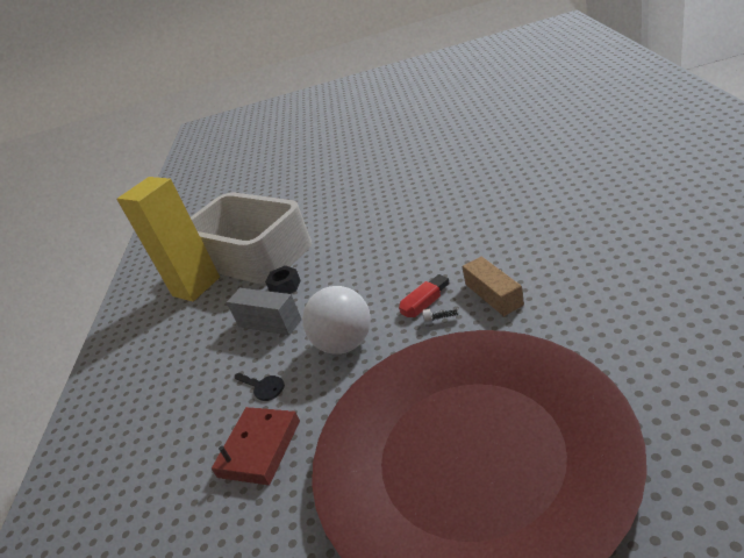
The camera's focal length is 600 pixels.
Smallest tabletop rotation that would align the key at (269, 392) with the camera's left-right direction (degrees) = 34
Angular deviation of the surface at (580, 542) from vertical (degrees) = 76
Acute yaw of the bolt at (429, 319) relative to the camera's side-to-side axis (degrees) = 0
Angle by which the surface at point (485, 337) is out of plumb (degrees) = 77
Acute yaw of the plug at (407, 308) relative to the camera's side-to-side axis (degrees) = 42
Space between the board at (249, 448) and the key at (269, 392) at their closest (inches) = 0.7
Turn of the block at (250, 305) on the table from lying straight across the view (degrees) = 26
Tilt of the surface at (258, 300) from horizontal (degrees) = 2
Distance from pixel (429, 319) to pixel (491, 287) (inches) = 2.5
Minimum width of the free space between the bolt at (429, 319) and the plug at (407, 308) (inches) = 0.3
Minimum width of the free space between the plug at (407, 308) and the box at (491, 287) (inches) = 0.6
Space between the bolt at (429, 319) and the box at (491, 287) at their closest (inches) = 1.1
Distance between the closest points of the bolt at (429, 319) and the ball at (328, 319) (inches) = 1.9
